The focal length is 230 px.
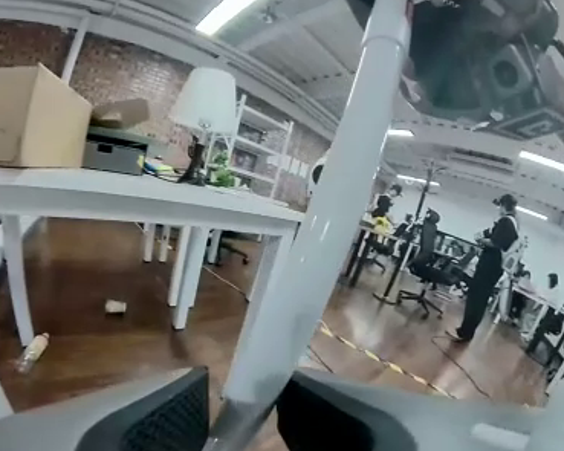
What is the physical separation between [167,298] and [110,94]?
2696 mm

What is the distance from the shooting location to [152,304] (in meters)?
1.16

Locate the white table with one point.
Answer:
(100, 187)

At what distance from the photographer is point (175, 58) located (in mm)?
2654

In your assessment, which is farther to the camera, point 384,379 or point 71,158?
point 384,379

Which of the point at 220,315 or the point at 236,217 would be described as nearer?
the point at 236,217

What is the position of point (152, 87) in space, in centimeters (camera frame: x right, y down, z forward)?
(-161.7, -188.2, 256.8)

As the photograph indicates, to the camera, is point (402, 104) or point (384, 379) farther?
point (402, 104)

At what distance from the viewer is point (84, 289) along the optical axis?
1031mm

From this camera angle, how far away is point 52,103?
8.41 inches

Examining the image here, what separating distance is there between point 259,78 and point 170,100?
1.54m

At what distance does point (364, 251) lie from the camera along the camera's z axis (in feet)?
9.55

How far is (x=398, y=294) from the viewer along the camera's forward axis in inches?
118.73

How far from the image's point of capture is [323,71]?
11.638 feet

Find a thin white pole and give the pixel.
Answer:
[317,196]

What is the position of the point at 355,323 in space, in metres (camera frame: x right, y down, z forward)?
(0.634, 0.798, 1.826)

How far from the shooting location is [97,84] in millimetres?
2072

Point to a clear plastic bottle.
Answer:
[31, 353]

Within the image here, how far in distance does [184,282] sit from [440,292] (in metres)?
4.85

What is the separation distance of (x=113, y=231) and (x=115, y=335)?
1788 millimetres
